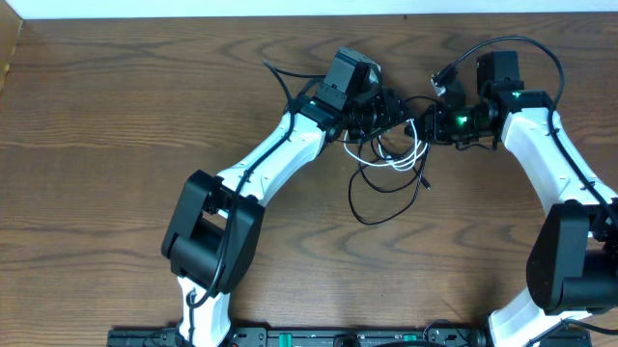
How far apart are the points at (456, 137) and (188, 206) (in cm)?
47.4
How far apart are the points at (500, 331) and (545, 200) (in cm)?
24.3
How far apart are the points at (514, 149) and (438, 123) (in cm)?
17.3
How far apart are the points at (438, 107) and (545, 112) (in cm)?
19.3
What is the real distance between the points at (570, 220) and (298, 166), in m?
0.322
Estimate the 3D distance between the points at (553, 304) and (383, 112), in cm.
38.7
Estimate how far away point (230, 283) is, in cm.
50.4
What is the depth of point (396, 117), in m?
0.742
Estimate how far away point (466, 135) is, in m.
0.732
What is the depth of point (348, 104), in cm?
70.6
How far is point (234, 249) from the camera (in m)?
0.478
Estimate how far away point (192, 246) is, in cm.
50.2
